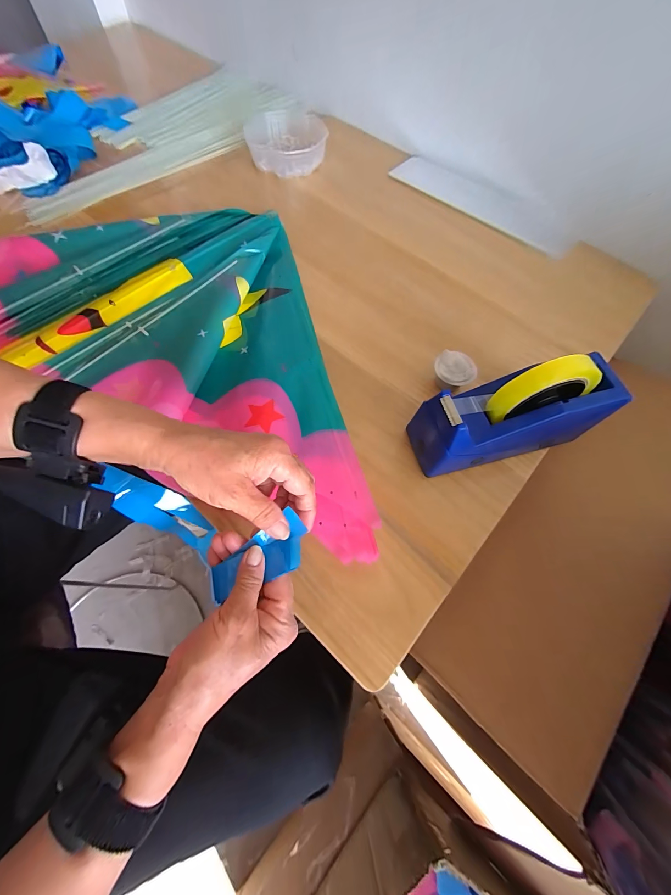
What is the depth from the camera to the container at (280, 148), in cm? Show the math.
Edges: (244, 137), (327, 137)
True size parallel to the image plane ≈ 16.6 cm
Apparent size = 327 - 244 = 83 px
Focal length ≈ 320 px
Distance = focal length * true size / apparent size = 320 * 16.6 / 83 = 64.0 cm
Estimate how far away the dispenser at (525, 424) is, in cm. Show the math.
Edges: (409, 444), (623, 383)
True size parallel to the image plane ≈ 23.6 cm
Apparent size = sqrt((623 - 409)^2 + (444 - 383)^2) = 223 px
Distance = focal length * true size / apparent size = 320 * 23.6 / 223 = 33.9 cm
